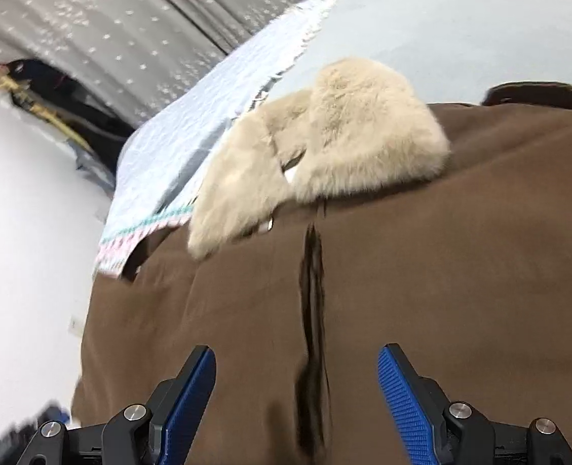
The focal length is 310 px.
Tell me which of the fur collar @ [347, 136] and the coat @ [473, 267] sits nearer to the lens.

the coat

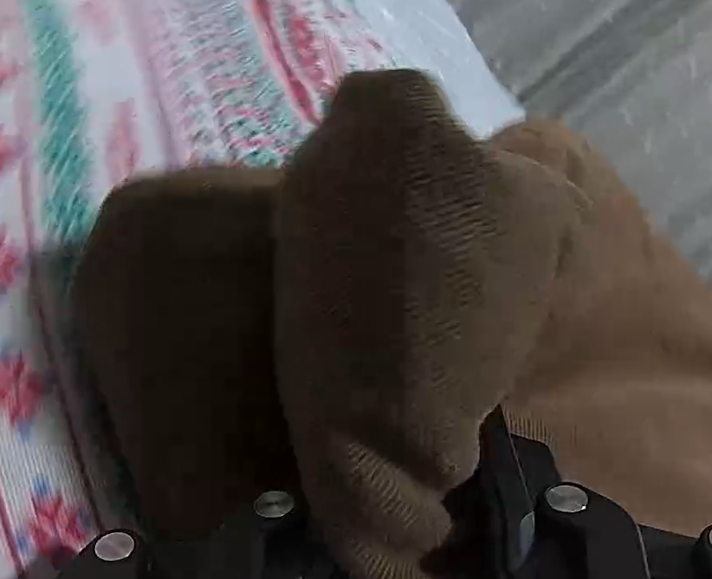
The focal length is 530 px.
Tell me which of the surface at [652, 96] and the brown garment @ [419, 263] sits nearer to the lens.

the brown garment @ [419, 263]

